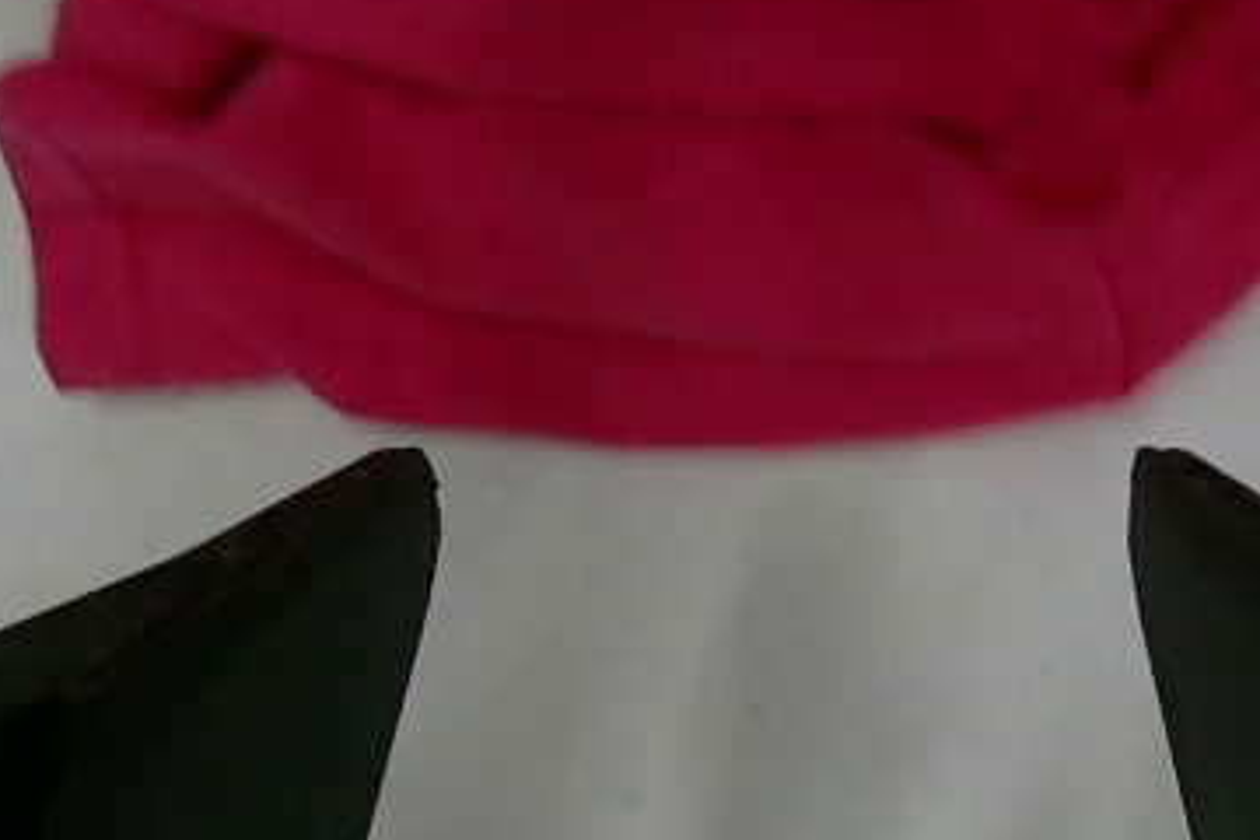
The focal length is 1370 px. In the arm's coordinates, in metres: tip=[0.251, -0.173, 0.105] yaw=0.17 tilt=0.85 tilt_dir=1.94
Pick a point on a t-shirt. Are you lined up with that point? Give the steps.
T-shirt: pixel (677, 141)
Where the gripper would land if lowered vertically: (897, 397)
Gap right in the image ~ -0.033 m
Gap up in the image ~ 0.042 m
Image right, in the arm's axes = (cos(yaw), sin(yaw)) = (cos(0.17), sin(0.17)) = (0.986, 0.169)
Image up, in the arm's axes = (-sin(yaw), cos(yaw)) = (-0.169, 0.986)
Move = gap right * image right + gap up * image up = -0.033 * (0.986, 0.169) + 0.042 * (-0.169, 0.986) = (-0.040, 0.036) m
New position = tip + move = (0.251, -0.173) + (-0.040, 0.036) = (0.211, -0.137) m
Length of the move = sqrt((-0.040)**2 + 0.036**2) = 0.054 m
Lined up (within 0.02 m)? 0.054 >= 0.02, so no
